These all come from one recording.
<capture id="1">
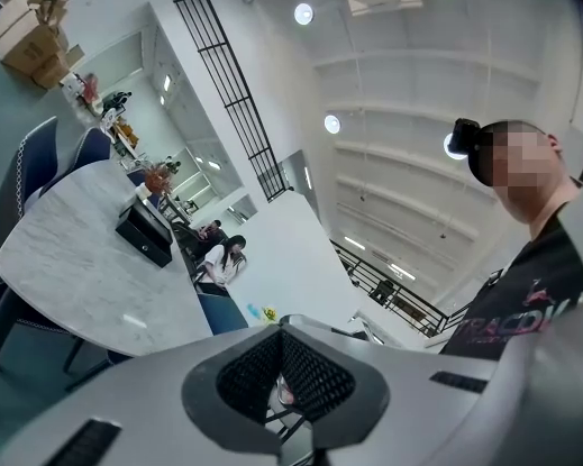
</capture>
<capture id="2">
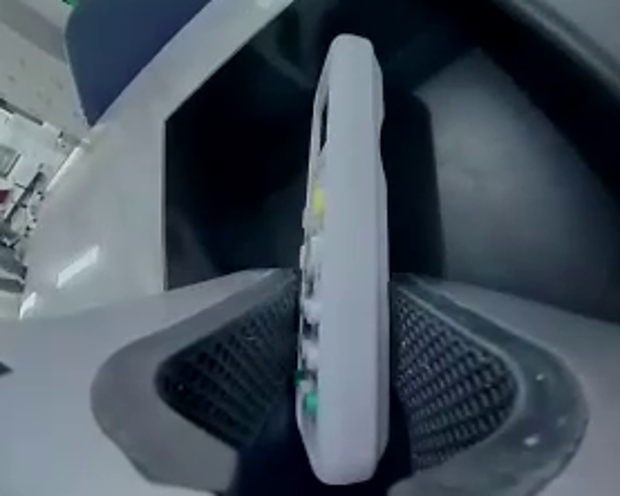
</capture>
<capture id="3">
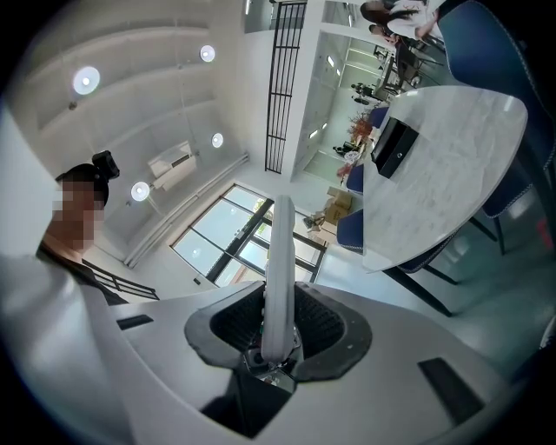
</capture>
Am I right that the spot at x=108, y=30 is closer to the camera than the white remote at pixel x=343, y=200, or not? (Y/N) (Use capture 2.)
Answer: N
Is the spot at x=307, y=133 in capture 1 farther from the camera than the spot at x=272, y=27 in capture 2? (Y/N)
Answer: Y
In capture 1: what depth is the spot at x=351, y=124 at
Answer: 15 feet
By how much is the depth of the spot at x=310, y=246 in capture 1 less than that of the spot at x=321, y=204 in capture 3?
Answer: 3 feet
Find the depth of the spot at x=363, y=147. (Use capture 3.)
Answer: 8 feet
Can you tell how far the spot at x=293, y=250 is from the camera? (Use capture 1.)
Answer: 12 feet
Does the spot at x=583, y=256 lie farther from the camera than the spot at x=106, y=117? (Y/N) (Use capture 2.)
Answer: N
